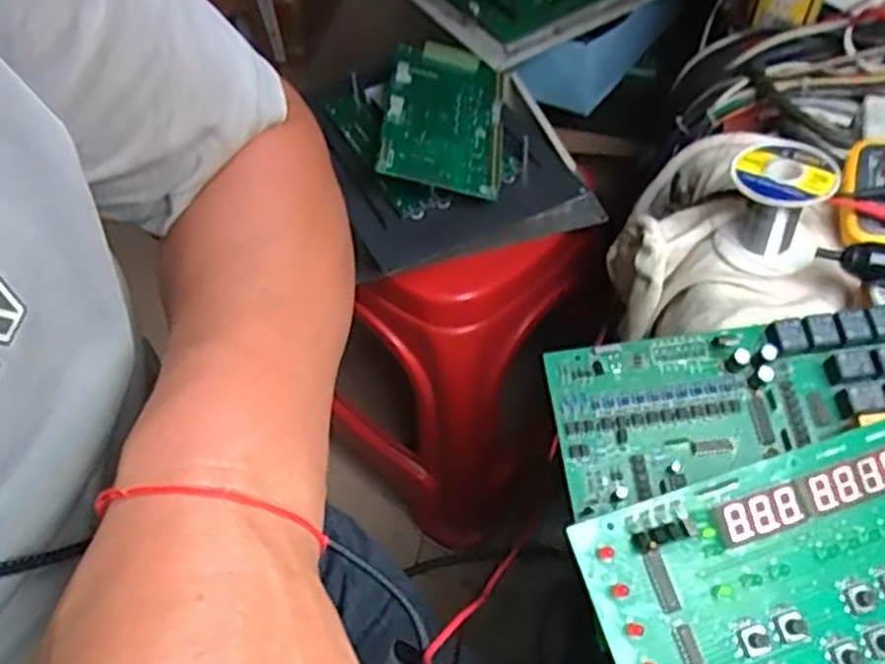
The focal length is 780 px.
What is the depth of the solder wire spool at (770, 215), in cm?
52.2
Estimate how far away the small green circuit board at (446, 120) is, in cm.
79.5
